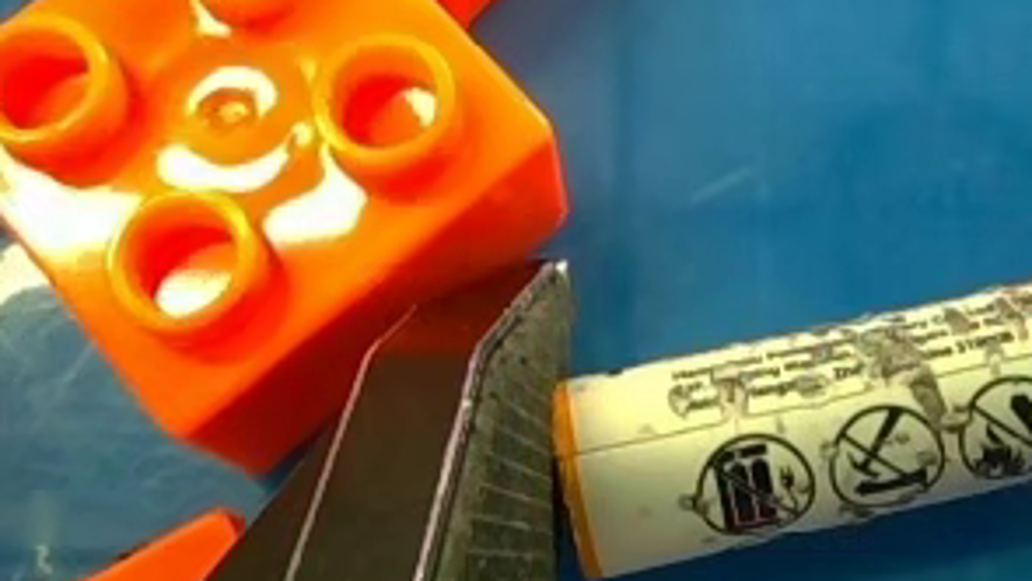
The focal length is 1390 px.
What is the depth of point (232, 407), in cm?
8.9
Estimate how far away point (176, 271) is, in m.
0.09
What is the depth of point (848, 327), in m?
0.10
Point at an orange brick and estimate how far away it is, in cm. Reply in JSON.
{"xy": [239, 134], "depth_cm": 9.3}
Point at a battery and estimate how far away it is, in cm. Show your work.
Location: (806, 432)
Edges: (882, 316), (923, 500)
Apparent size = √((923 - 882)² + (500 - 316)²) = 189 px
Physical size ≈ 1.3 cm
Distance from the camera = focal length · physical size / apparent size = 1390 · 1.3 / 189 = 9.6 cm
